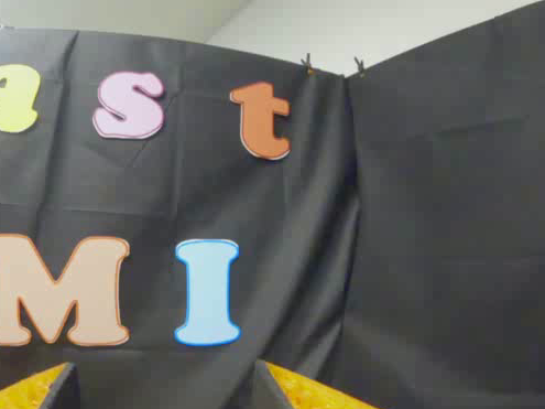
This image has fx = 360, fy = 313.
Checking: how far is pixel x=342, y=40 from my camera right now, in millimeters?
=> 1074
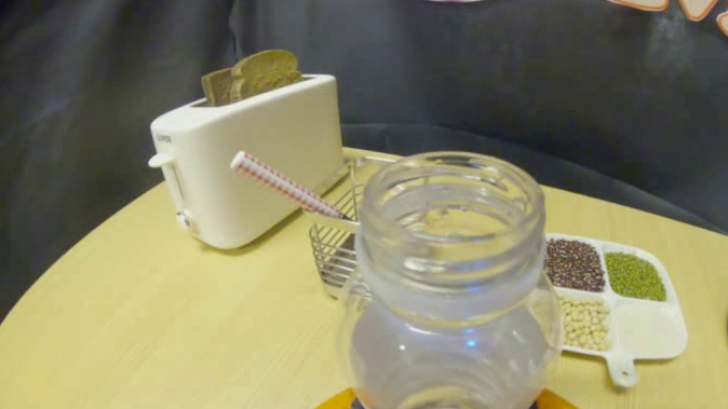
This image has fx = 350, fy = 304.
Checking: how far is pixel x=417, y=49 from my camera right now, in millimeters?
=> 632
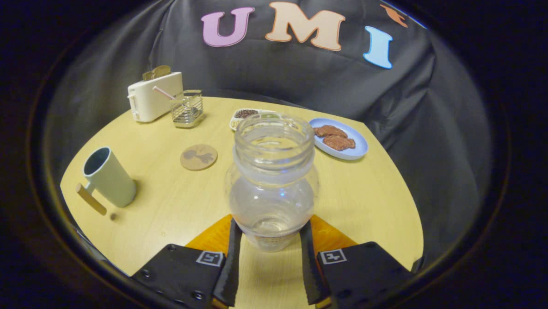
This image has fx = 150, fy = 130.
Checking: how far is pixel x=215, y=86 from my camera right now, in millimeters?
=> 742
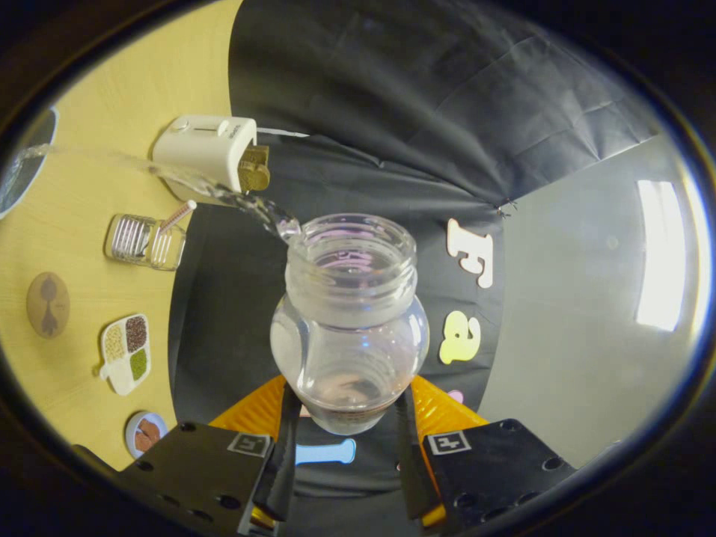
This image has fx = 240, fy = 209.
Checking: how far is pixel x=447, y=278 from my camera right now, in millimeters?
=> 945
